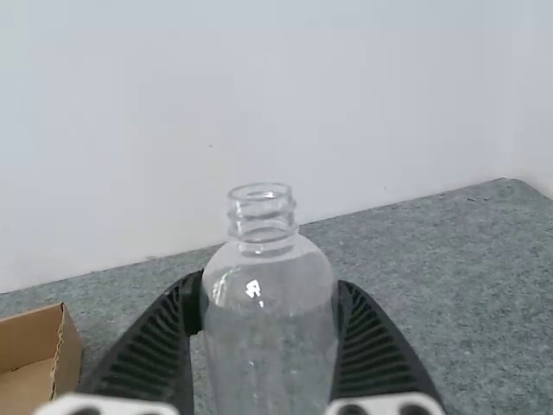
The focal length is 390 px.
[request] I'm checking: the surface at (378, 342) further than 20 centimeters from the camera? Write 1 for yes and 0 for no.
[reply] 0
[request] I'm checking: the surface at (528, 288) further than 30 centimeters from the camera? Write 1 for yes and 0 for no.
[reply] 1
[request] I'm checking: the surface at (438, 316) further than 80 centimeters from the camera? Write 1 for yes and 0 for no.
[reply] 0
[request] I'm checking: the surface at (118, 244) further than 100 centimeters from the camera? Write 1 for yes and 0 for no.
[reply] 0
